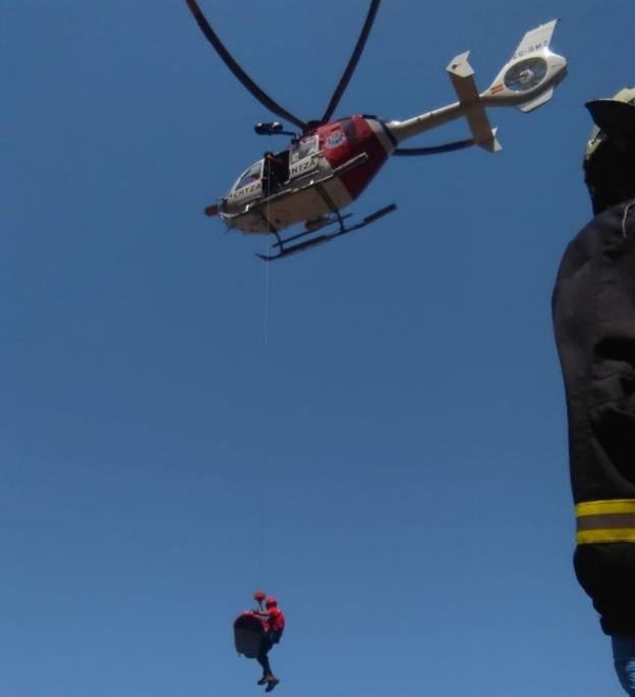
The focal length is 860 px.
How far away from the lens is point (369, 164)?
52.5 feet

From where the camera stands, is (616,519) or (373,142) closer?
(616,519)

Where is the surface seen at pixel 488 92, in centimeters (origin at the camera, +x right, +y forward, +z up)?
(323, 1616, 484)

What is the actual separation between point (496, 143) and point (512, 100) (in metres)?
0.99

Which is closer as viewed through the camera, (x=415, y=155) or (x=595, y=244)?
(x=595, y=244)

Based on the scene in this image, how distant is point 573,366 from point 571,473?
255mm

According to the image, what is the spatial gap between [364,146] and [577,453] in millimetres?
14723

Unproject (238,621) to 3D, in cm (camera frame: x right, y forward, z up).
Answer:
(-83, 905, -288)

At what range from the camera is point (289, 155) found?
53.9ft

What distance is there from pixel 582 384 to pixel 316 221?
1385 centimetres

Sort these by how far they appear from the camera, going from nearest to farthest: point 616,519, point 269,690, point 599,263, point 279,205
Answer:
point 616,519
point 599,263
point 269,690
point 279,205

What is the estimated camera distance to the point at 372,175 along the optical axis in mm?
16219

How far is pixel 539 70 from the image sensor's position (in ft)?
51.9

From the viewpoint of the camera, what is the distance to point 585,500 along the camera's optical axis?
1.87 metres

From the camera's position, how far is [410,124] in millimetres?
16688

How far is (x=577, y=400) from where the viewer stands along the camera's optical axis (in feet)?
6.46

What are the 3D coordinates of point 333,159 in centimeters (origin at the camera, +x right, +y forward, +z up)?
(29, 1563, 345)

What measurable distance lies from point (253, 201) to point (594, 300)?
47.3 feet

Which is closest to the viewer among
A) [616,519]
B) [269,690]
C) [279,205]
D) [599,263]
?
[616,519]

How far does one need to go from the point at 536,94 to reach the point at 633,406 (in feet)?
49.5

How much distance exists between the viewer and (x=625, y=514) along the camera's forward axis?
5.84 feet

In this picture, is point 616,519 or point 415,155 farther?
point 415,155

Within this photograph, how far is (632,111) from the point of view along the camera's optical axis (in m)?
2.24
